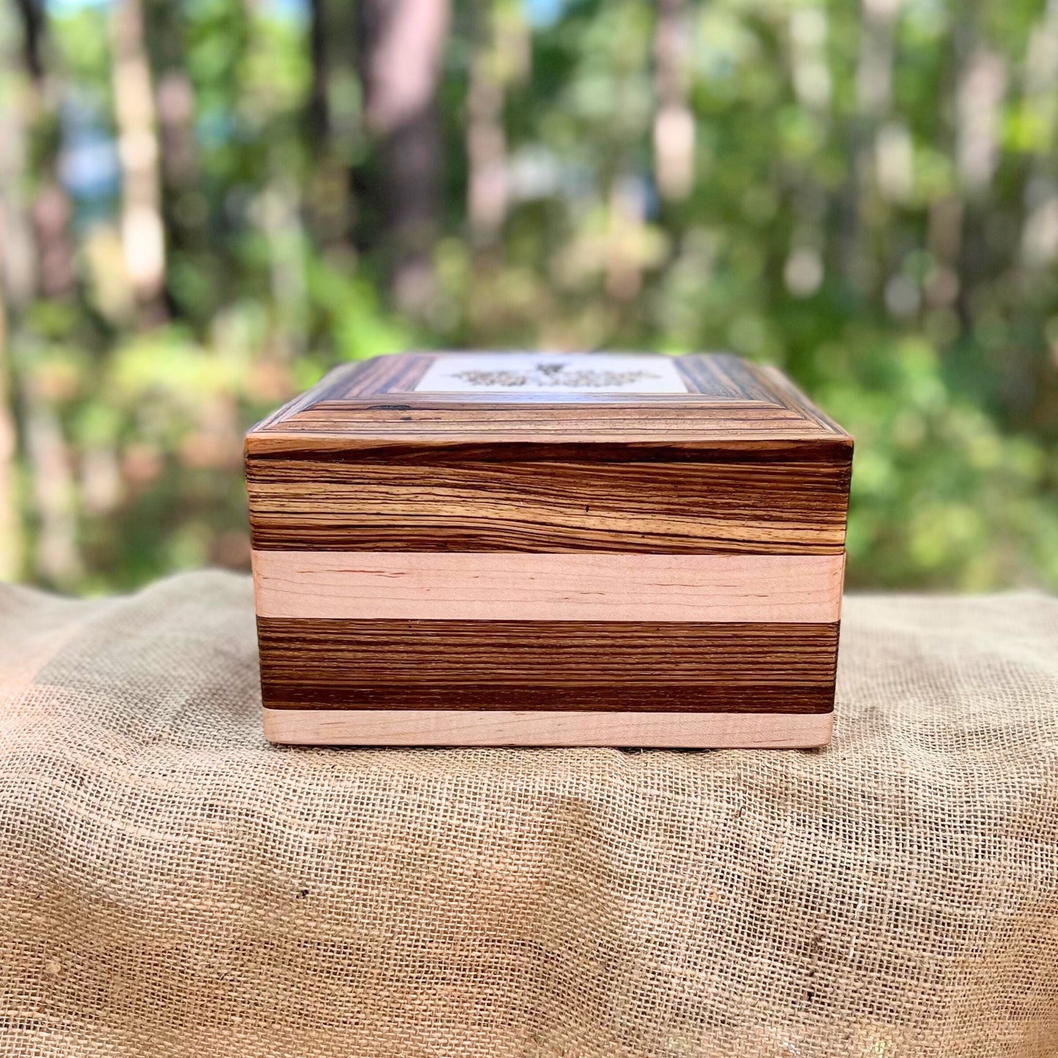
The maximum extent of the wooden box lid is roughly 8.5 inches.
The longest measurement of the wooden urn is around 8.3 inches.
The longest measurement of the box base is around 8.2 inches.
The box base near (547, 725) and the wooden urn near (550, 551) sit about 2.8 inches from each other.
